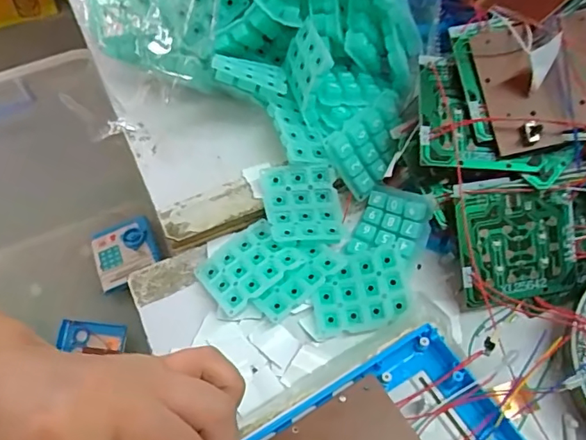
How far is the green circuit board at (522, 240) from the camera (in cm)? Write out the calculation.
Edges: (458, 248), (575, 248)
Physical size ≈ 7.1 cm
Size in the image = 575 - 458 = 117 px
Focal length ≈ 510 px
Distance = focal length * physical size / size in the image = 510 * 7.1 / 117 = 30.9 cm
